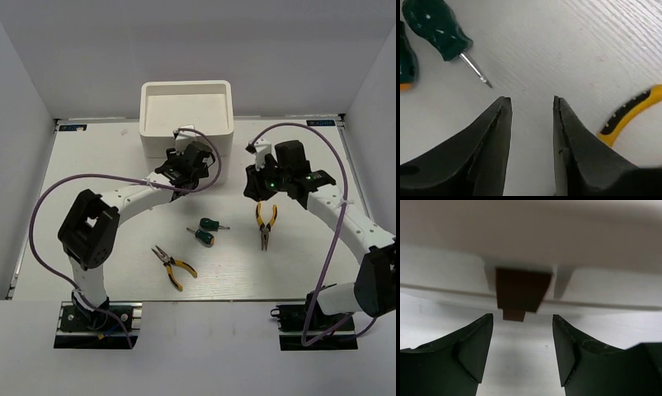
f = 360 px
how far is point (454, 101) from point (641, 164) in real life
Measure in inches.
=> ~6.4 inches
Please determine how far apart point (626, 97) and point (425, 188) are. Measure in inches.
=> ~9.7 inches
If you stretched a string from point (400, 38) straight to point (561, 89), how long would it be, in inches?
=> ~5.5 inches
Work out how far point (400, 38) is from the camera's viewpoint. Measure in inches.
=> ~11.7 inches
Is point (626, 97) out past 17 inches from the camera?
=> no
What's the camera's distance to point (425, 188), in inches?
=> ~2.1 inches
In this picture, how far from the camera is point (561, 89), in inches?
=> ~11.5 inches
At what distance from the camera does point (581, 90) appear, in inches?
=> ~11.3 inches
